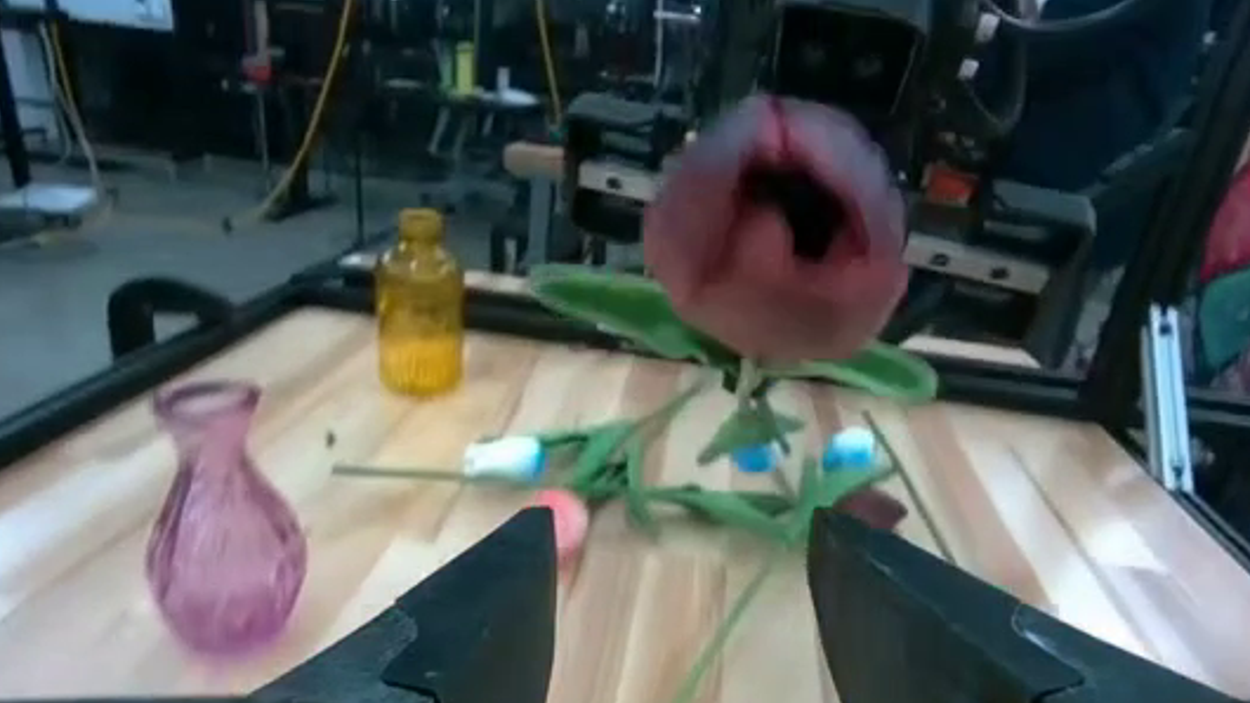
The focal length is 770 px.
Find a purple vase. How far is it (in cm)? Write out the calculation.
Position in the image: (225, 557)
Edge pixels: (226, 383), (226, 652)
Apparent size = 652 − 383 = 269 px
Actual size ≈ 10.9 cm
Distance = focal length × actual size ÷ apparent size = 770 × 10.9 ÷ 269 = 31.2 cm
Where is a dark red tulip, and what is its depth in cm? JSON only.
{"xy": [777, 213], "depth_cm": 17.7}
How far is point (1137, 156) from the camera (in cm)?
57.6
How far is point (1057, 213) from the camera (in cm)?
24.3
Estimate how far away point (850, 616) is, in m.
0.091
